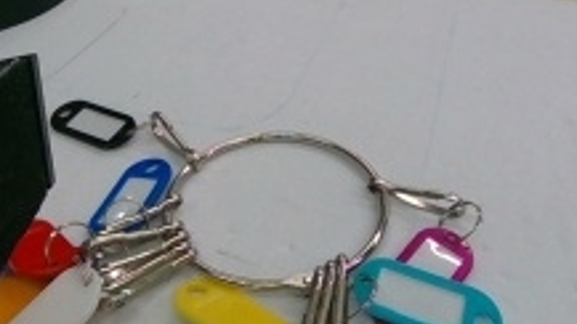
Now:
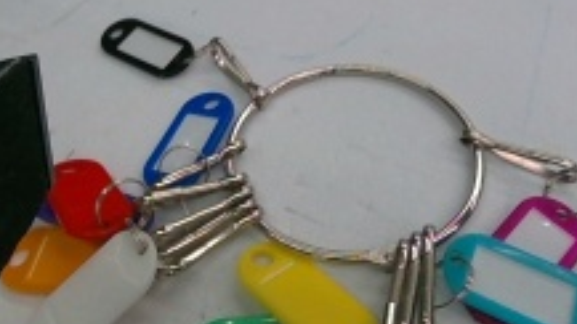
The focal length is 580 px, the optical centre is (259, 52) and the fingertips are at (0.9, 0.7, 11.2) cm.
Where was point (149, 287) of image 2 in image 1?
[93, 314]
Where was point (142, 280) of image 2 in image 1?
[87, 307]
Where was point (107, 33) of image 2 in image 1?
[57, 113]
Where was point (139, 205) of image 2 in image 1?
[85, 249]
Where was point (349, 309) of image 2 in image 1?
out of view
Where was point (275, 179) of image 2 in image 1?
[208, 227]
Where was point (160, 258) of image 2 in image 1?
[104, 290]
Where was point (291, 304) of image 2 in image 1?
out of view
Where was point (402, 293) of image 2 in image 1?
[318, 307]
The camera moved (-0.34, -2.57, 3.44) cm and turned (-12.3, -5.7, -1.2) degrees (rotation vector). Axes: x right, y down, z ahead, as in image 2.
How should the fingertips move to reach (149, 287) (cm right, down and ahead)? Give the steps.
Same point in image 1: (93, 314)
Lens distortion: small
Without the rotation = (93, 314) rotated by (12.3, 5.7, 1.2) degrees = (159, 169)
Disparity in y = 169 - 287 = -118 px
Pixels from centre = 169 - 52 = 117 px
Depth = (focal length × move down - pixels from centre × move ahead) / disparity = (580 × (-2.57) - 117 × 3.44) / (-118) = (-1490.6 - 402.48) / (-118) = -1893.08 / (-118) = 16.0 cm
Right of the camera = (x - centre x) × depth / focal length = (149 - 259) × 16.0 / 580 = -3.0 cm
Down from the camera = (y - centre y) × depth / focal length = (287 - 52) × 16.0 / 580 = 6.5 cm
From the fingertips = (right, down, depth) - fingertips = (-3.0, 6.5, 16.0) - (0.9, 0.7, 11.2) = (-3.9, 5.8, 4.8) cm
Would the fingertips close on that exact spot? no
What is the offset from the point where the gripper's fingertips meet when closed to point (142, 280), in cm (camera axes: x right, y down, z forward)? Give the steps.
Same point in image 1: (87, 307)
Lens distortion: small
Without the rotation = (87, 307) rotated by (12.3, 5.7, 1.2) degrees = (154, 162)
Disparity in y = 162 - 280 = -118 px
Pixels from centre = 162 - 52 = 110 px
Depth = (focal length × move down - pixels from centre × move ahead) / disparity = (580 × (-2.57) - 110 × 3.44) / (-118) = (-1490.6 - 378.4) / (-118) = -1869 / (-118) = 15.8 cm
Right of the camera = (x - centre x) × depth / focal length = (142 - 259) × 15.8 / 580 = -3.2 cm
Down from the camera = (y - centre y) × depth / focal length = (280 - 52) × 15.8 / 580 = 6.2 cm
From the fingertips = (right, down, depth) - fingertips = (-3.2, 6.2, 15.8) - (0.9, 0.7, 11.2) = (-4.1, 5.5, 4.6) cm
Would the fingertips close on that exact spot? no
